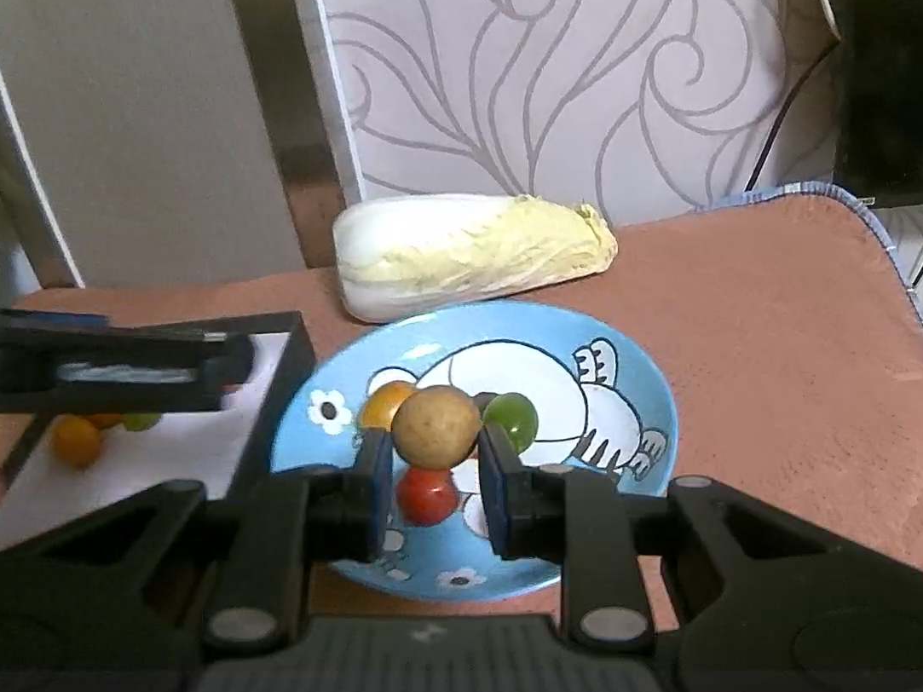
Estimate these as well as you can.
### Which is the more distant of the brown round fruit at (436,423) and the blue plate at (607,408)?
the blue plate

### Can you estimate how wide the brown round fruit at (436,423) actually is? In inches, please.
around 0.8 in

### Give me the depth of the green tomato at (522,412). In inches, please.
around 12.2 in

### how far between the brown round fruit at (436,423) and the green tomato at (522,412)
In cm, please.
around 18.2 cm

